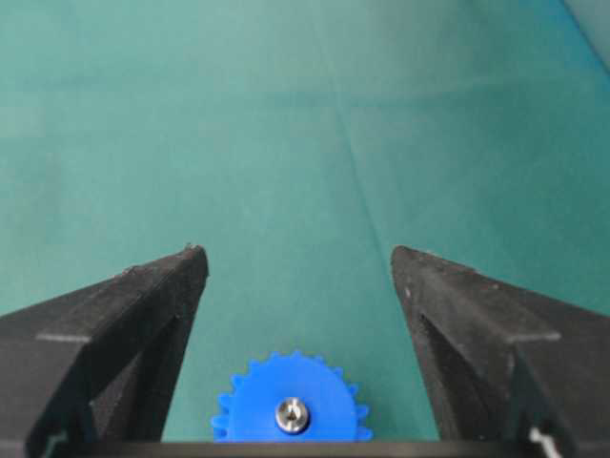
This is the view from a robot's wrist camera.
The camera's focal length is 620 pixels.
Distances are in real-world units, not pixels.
How long would a straight line from point column 362, row 184 to point column 439, row 169 be? Answer: 4.8 centimeters
Give the pixel coordinates of the shiny silver-grey shaft. Answer: column 293, row 414
